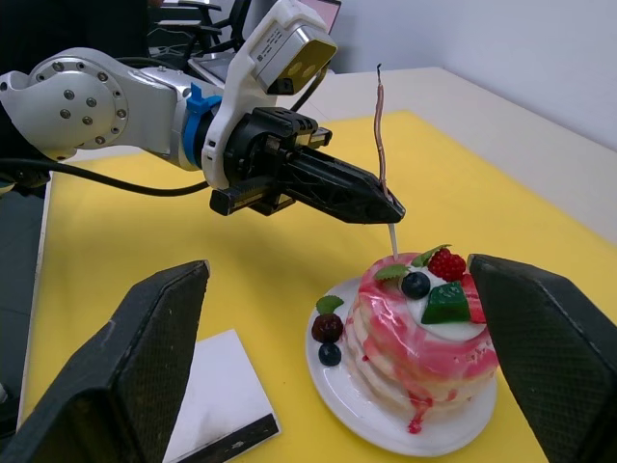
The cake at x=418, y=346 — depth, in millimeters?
around 186 millimeters

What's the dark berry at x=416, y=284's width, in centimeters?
around 1.5 centimeters

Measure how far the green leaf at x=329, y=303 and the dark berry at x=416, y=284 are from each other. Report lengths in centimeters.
around 7.8 centimeters

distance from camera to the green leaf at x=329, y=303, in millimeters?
around 258 millimeters

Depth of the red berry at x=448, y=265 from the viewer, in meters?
around 0.203 meters

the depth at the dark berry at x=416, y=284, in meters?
around 0.196 meters

